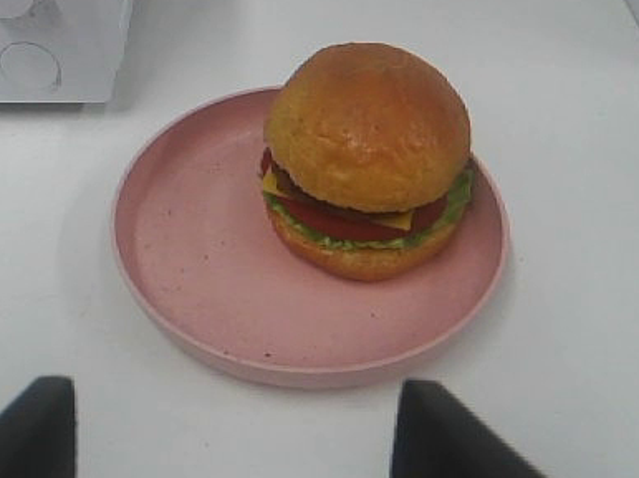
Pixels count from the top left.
The burger at pixel [368, 157] sits 39.6cm from the camera.
The distance from the point at [525, 444] to the burger at pixel [368, 157] is 15.3cm.
The scene depth at the pink plate at pixel [206, 255] is 46.1cm.
Given the point at [259, 440] and the point at [517, 47], the farther one from the lens is the point at [517, 47].
The distance between the lens and the point at [17, 363] is 41.0cm.
From the viewpoint of this photo, the point at [351, 328] is 43.4cm away.
